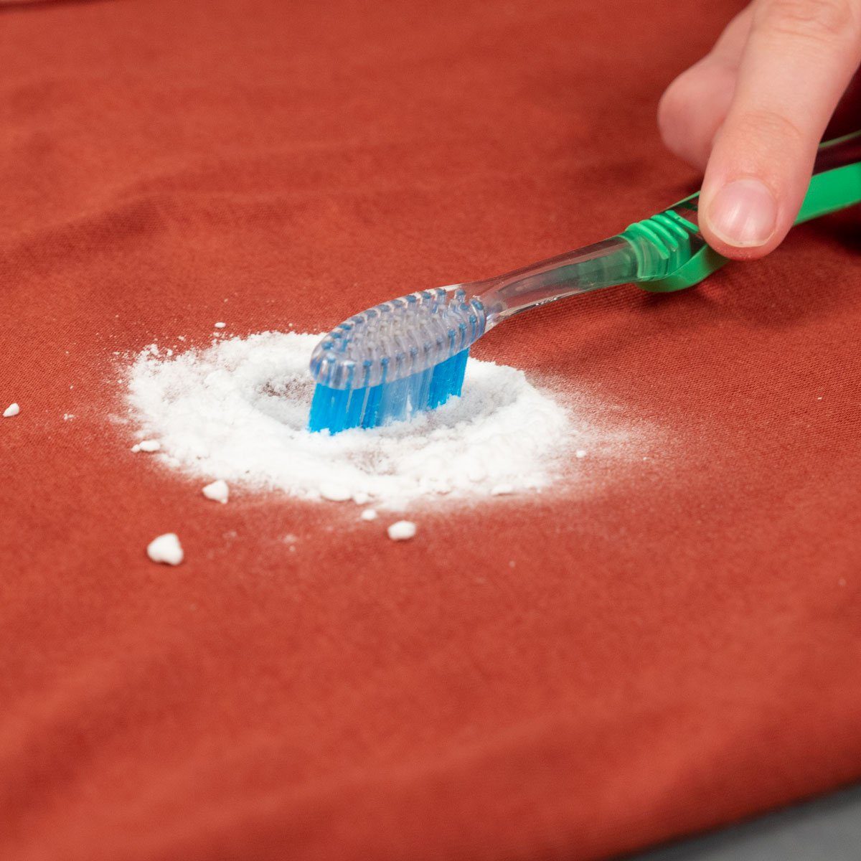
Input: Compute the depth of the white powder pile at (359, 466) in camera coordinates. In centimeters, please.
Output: 27.4
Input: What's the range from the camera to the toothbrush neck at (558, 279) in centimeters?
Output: 29.6
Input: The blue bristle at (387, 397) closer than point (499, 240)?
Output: Yep
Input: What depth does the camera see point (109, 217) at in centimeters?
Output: 33.8
